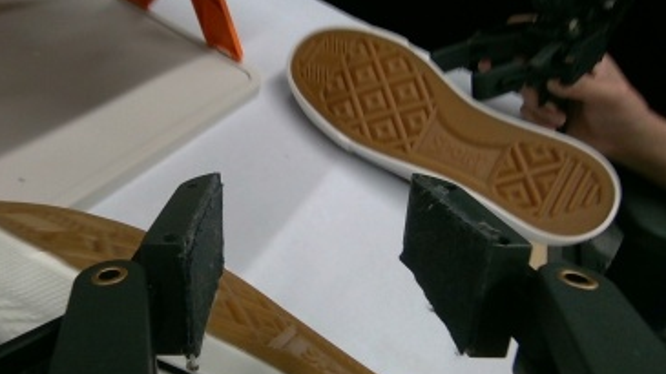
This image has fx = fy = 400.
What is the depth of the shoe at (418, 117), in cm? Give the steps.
Actual size ~ 24.7 cm
Opposite edges: (292, 54), (614, 214)
Apparent size = sqrt((614 - 292)**2 + (214 - 54)**2) = 360 px
Depth = focal length * actual size / apparent size = 400 * 24.7 / 360 = 27.4 cm
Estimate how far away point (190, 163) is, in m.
0.26
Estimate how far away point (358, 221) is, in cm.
25.9
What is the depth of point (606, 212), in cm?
24.0
